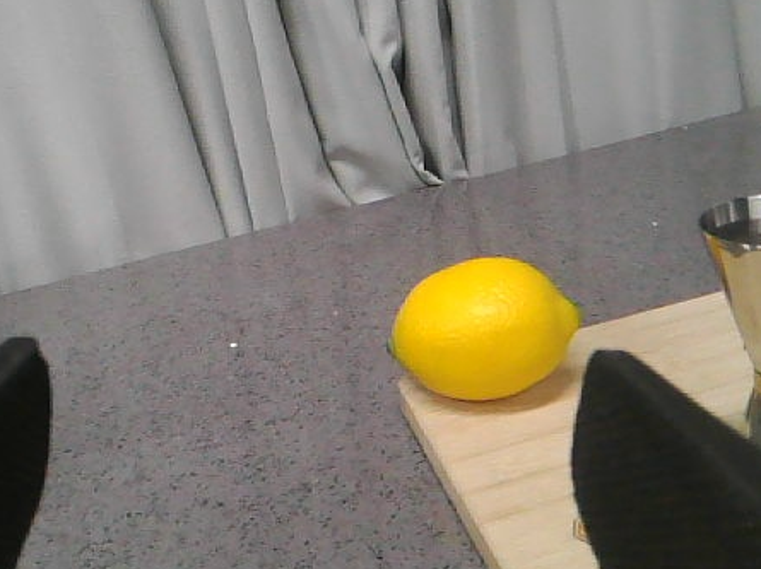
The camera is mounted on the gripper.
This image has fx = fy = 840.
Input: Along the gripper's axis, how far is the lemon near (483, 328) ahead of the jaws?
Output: In the gripper's forward direction, the gap from the tips to the lemon near (483, 328) measures 0.235 m.
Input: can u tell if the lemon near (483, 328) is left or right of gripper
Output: The side of the gripper that the lemon near (483, 328) is on is the right.
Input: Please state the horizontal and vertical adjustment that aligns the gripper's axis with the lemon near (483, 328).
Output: The in-plane displacement from the gripper axis to the lemon near (483, 328) amounts to 0.078 m right and 0.134 m down.
